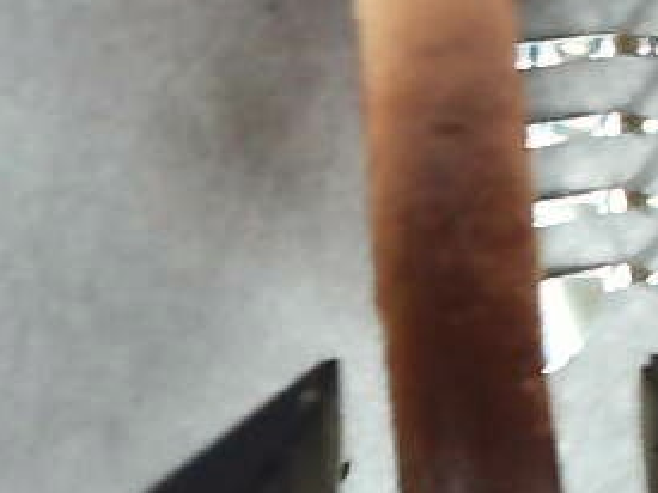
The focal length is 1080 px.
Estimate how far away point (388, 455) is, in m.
0.267
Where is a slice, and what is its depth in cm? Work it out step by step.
Pixel: (451, 183)
Edges: (381, 319), (536, 304)
Size in pixels = sqrt((536 - 381)**2 + (319 - 304)**2) = 156 px
Real size ~ 1.6 cm
Depth = focal length * real size / size in pixels = 1080 * 1.6 / 156 = 11.1 cm
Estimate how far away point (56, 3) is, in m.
0.232
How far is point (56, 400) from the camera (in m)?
0.245
